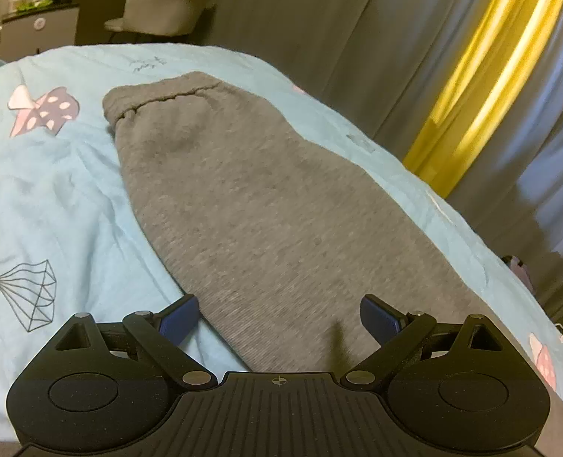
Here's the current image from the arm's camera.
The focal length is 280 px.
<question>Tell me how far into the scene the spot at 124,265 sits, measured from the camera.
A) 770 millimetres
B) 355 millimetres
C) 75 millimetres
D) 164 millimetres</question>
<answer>D)</answer>
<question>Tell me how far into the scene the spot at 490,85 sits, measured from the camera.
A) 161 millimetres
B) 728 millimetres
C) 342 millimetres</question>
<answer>B)</answer>
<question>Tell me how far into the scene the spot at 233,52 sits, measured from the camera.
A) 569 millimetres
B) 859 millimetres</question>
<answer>A)</answer>
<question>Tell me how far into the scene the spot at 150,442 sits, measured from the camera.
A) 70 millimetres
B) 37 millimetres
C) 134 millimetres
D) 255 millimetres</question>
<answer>B)</answer>
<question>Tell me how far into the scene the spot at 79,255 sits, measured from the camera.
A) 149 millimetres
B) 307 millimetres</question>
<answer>A)</answer>
